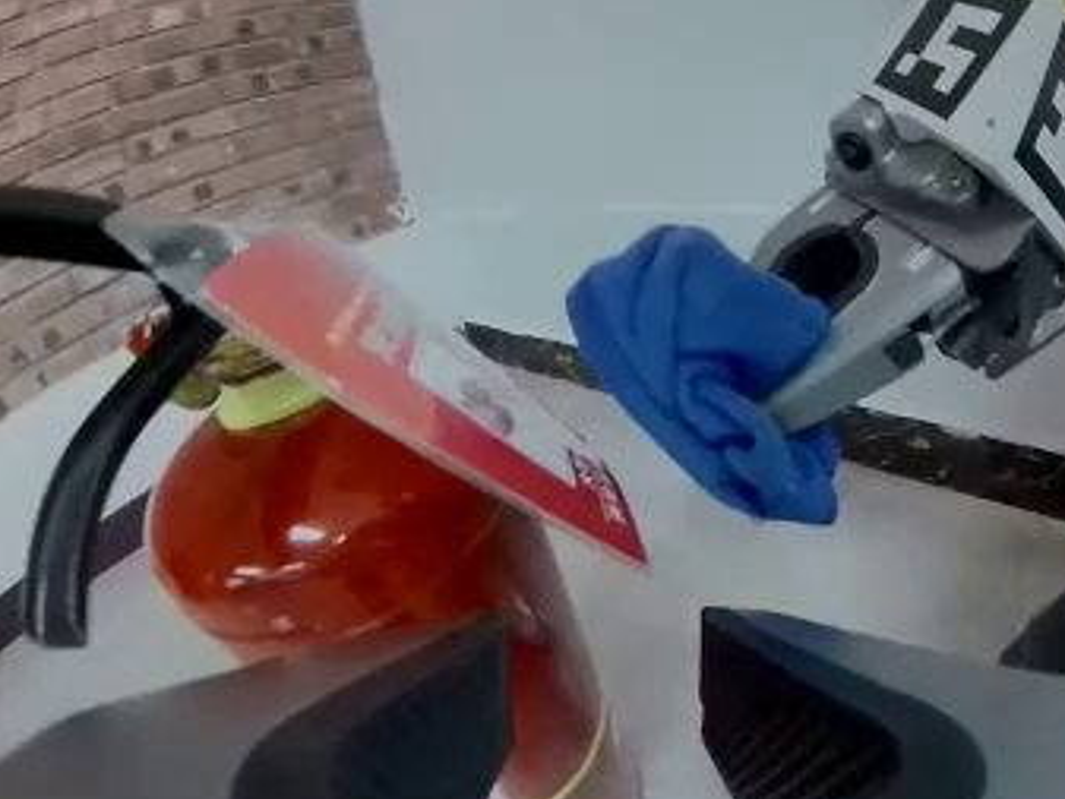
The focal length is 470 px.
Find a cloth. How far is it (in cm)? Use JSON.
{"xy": [684, 333], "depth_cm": 15.5}
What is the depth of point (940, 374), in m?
0.496
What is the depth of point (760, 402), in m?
0.172
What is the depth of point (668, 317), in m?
0.154
